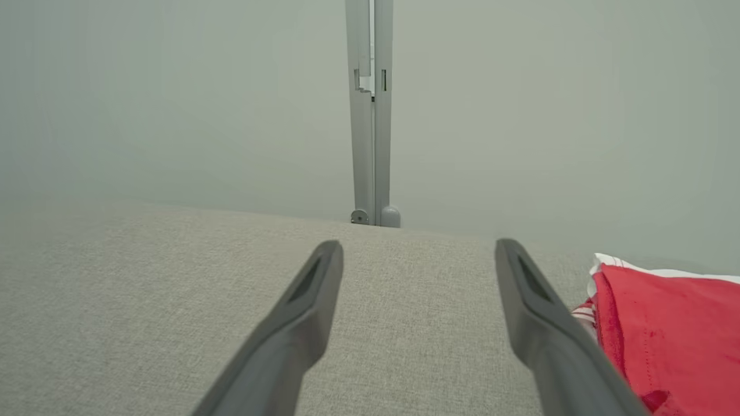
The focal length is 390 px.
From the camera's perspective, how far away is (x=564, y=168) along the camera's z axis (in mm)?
660

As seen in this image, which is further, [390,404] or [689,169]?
[689,169]

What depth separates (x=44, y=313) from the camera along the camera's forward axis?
316 millimetres

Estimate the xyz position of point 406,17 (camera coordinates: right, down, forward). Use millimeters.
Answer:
(59, -308, 628)

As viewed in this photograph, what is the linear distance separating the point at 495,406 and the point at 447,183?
53.3 cm

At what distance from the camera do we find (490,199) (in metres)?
0.721

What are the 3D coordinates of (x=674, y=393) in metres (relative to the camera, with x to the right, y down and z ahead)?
(0.150, 0.092, 0.172)

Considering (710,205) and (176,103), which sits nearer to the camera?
(710,205)

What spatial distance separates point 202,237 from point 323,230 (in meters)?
0.128

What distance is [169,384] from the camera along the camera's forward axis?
25.1 cm

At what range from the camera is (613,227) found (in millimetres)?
680

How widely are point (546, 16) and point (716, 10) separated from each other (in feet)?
0.783

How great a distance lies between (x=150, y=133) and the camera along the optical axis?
2.724 ft

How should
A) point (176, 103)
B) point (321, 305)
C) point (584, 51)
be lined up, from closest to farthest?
point (321, 305), point (584, 51), point (176, 103)

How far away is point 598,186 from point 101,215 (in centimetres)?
75.3

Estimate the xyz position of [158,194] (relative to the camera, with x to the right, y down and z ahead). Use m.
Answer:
(-0.469, -0.029, 0.894)

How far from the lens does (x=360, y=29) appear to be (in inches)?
25.47

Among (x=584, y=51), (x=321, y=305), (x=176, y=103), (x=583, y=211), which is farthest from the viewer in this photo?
(x=176, y=103)

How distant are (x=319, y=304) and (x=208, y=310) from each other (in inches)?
10.27

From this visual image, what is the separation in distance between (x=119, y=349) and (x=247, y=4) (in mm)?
592

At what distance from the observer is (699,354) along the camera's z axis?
18.8cm

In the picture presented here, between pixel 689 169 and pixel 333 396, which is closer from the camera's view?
pixel 333 396

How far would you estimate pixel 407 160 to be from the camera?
0.733 meters
